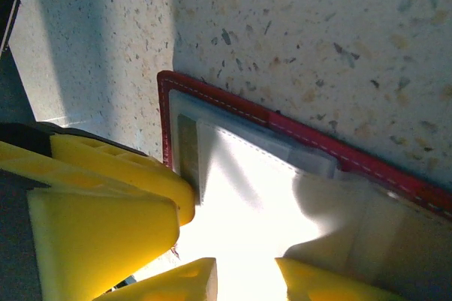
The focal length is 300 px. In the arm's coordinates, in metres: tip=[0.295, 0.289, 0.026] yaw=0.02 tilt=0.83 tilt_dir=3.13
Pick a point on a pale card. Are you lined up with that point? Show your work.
Pale card: at (248, 197)
Spot straight below the gripper: (269, 255)
Offset right in the image ≈ -0.011 m
Offset up in the image ≈ 0.018 m
Image right, in the arm's axes = (cos(yaw), sin(yaw)) = (cos(0.02), sin(0.02)) = (1.000, 0.020)
Image up, in the arm's axes = (-sin(yaw), cos(yaw)) = (-0.020, 1.000)
Move = offset right · image right + offset up · image up = -0.011 · (1.000, 0.020) + 0.018 · (-0.020, 1.000) = (-0.011, 0.018) m
Target = tip + move = (0.295, 0.289) + (-0.011, 0.018) = (0.284, 0.307) m
Length of the move = √((-0.011)² + 0.018²) = 0.021 m
Lined up (within 0.02 m)? 0.021 ≥ 0.02, so no
